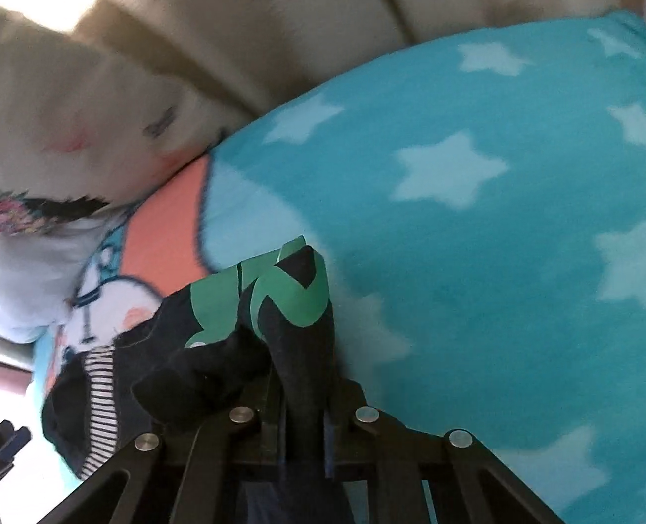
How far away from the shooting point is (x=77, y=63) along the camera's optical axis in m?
0.118

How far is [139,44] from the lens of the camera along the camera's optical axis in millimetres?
155

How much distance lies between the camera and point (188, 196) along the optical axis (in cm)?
24.2

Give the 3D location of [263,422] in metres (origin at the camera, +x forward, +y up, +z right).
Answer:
(0.073, -0.043, -0.015)

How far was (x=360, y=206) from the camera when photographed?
16.6 centimetres

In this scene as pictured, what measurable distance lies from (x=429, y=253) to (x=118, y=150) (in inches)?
9.31

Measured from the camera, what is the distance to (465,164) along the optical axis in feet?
0.479

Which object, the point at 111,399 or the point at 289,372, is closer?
the point at 289,372

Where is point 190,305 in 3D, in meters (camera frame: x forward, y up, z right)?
(0.164, -0.025, -0.076)

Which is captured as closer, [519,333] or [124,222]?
[519,333]

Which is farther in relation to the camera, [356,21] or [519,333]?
[356,21]

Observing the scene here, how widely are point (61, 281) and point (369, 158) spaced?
0.401 metres

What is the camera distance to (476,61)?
0.529 feet

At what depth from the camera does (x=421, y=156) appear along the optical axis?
15.9 cm

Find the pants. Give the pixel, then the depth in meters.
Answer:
[281,329], 0.095 meters

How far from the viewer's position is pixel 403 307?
0.454 feet

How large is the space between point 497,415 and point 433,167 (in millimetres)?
127

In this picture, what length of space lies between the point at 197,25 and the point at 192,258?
0.598 ft
